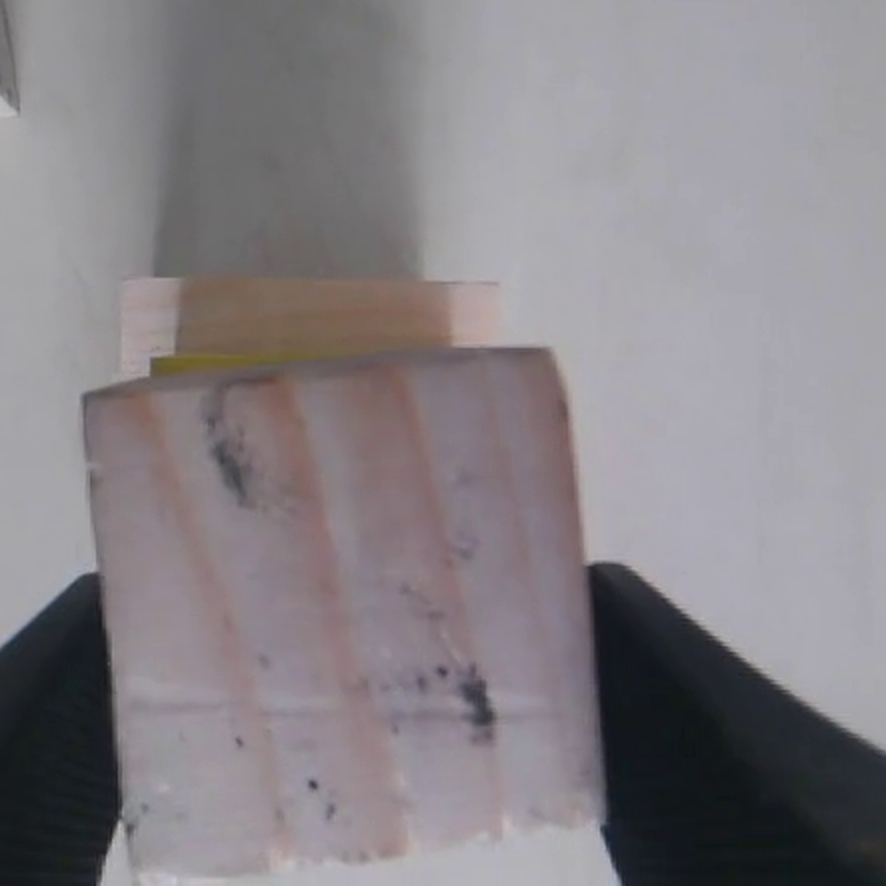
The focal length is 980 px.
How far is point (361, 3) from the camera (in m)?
0.30
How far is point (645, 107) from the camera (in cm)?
31.3
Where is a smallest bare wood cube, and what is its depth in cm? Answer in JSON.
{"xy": [349, 605], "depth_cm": 10.3}
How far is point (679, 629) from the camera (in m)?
0.10
